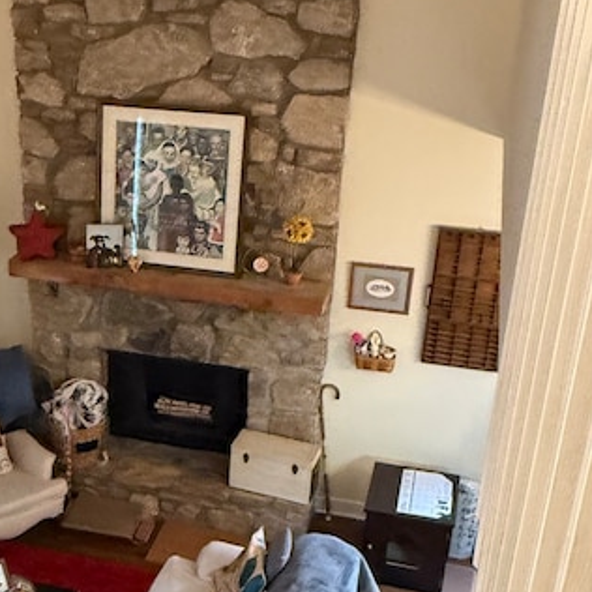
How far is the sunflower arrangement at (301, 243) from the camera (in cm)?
485.5
